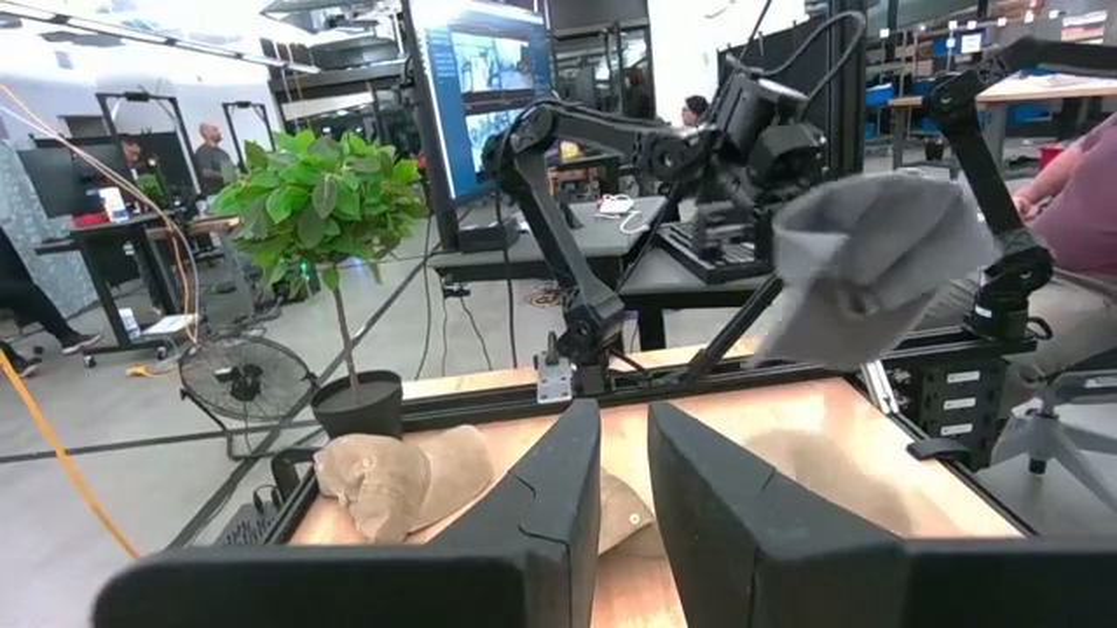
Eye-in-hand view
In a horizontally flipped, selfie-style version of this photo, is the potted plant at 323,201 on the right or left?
right
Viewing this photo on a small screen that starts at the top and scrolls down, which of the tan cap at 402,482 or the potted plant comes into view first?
the potted plant
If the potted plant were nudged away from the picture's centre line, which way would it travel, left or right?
left
